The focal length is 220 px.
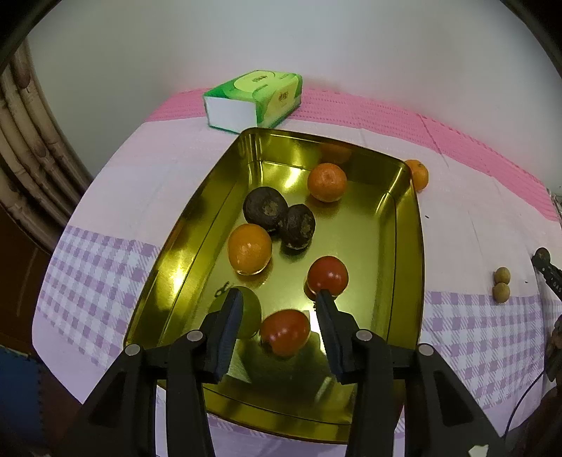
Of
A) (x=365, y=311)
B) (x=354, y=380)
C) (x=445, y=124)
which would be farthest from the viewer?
(x=445, y=124)

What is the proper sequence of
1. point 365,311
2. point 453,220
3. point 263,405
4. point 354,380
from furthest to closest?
point 453,220 → point 365,311 → point 263,405 → point 354,380

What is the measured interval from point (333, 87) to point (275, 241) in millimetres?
379

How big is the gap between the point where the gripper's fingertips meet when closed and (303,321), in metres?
0.026

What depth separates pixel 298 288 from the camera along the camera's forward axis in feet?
0.564

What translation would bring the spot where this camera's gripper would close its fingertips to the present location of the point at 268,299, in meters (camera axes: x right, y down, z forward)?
(-0.008, 0.013, 0.036)

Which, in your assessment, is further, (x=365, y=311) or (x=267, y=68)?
(x=267, y=68)

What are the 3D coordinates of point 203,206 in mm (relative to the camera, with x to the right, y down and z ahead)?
(-64, -27, 173)

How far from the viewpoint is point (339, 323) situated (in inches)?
3.29

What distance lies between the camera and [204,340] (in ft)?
0.238

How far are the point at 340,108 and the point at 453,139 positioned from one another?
26.6 cm

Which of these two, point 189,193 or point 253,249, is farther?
point 189,193

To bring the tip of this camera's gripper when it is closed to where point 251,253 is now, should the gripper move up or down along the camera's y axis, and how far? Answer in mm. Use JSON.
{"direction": "up", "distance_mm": 24}

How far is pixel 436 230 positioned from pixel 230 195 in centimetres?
23.0

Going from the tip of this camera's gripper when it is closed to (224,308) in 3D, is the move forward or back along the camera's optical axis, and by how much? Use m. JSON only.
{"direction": "back", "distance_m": 0.038}

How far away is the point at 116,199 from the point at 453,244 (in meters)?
0.425

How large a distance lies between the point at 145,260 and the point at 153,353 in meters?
0.143

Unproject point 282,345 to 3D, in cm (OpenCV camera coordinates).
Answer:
(0.2, 6.8, 12.8)

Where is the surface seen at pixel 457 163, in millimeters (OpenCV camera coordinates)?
(315, -134, 269)

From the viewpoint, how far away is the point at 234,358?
0.143 metres

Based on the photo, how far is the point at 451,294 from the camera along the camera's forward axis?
162mm

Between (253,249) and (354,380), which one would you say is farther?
(253,249)

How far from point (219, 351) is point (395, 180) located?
0.723 feet

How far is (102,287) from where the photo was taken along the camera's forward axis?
166mm

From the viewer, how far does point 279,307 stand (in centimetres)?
16.4

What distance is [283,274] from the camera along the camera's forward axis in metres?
0.177

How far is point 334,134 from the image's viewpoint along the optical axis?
28.3cm
